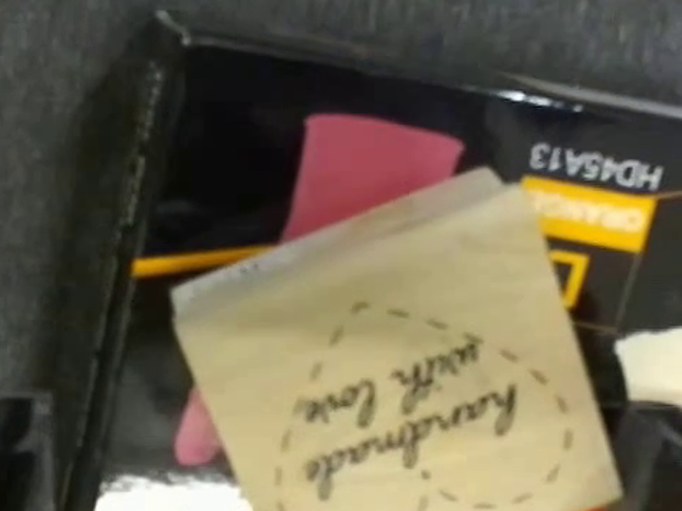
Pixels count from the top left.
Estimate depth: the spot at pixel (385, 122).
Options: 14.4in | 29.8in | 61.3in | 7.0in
7.0in
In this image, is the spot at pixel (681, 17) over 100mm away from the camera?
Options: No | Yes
Yes
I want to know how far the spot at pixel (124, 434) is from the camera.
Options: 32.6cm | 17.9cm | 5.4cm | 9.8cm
17.9cm
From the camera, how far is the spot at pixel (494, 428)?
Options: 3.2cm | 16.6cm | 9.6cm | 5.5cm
16.6cm
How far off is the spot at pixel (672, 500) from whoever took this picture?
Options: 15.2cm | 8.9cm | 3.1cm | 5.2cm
15.2cm
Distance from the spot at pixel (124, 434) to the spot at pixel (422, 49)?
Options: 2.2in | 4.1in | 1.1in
4.1in
